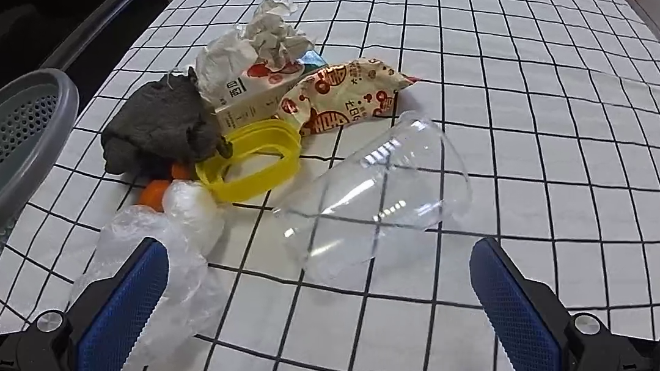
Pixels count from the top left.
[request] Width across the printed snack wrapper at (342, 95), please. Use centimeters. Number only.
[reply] 4.5
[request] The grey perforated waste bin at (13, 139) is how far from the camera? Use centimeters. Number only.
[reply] 43.0
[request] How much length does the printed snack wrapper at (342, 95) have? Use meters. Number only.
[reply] 0.102
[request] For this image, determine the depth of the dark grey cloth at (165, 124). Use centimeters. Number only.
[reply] 25.7
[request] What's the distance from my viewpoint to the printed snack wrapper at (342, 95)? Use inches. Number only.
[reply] 10.9
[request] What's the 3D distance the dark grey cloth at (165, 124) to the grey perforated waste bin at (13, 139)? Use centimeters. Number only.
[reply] 39.5
